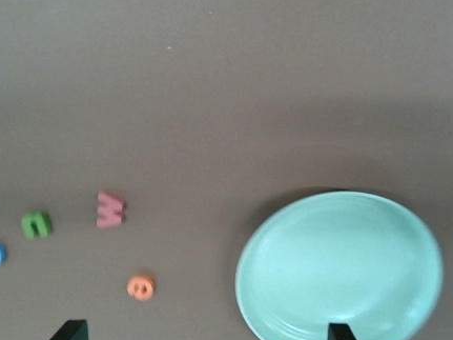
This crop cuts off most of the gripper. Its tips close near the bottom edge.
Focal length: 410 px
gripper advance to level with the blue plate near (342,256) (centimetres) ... 24
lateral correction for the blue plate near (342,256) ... right
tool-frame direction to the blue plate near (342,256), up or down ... down
